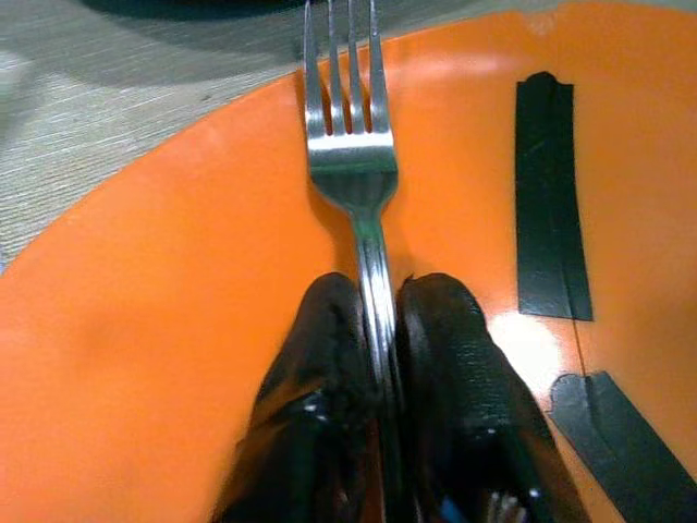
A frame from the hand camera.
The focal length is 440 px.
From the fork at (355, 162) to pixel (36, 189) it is 0.094m.
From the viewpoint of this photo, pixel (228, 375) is 0.096m away.
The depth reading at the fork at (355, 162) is 0.113m.
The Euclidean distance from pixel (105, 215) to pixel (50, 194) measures 0.030m.
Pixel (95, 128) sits 0.138m from the camera.
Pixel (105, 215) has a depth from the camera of 0.111m.
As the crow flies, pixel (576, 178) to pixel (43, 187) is 0.149m.
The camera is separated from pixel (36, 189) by 0.127m.
